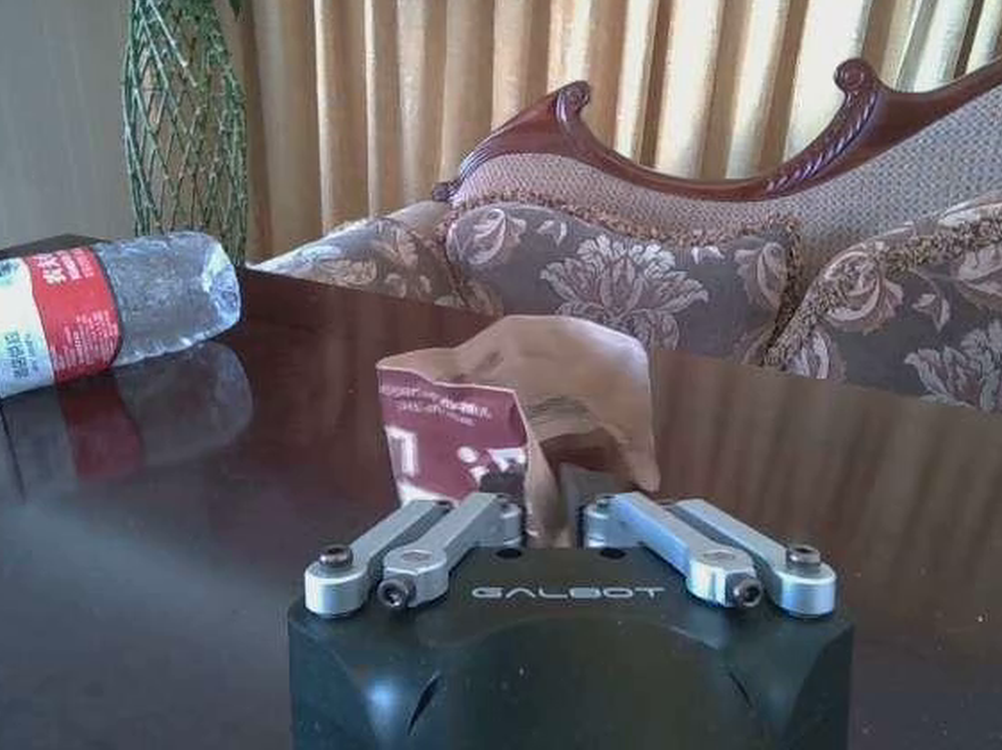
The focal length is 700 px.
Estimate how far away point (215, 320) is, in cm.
39.3
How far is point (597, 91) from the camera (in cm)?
207.0
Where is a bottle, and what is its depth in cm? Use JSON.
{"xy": [40, 320], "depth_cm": 32.2}
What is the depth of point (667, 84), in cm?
199.6
